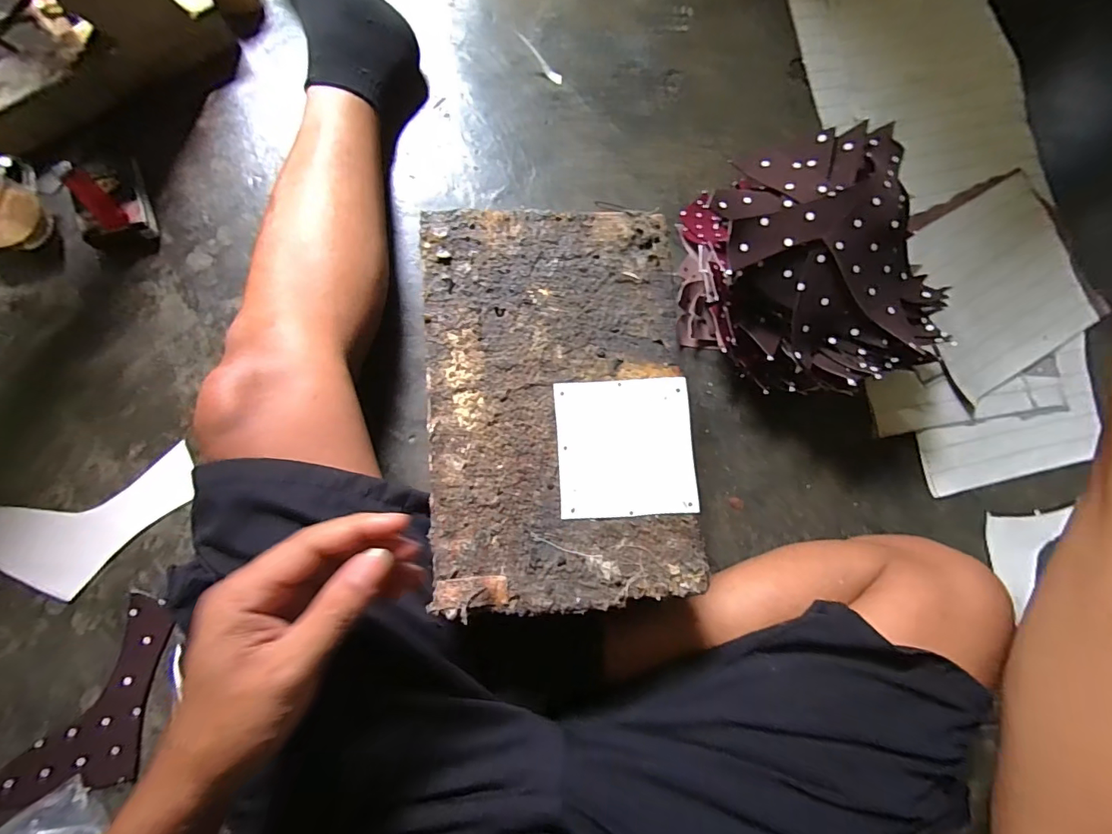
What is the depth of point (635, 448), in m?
0.347
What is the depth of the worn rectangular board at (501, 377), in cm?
35.2
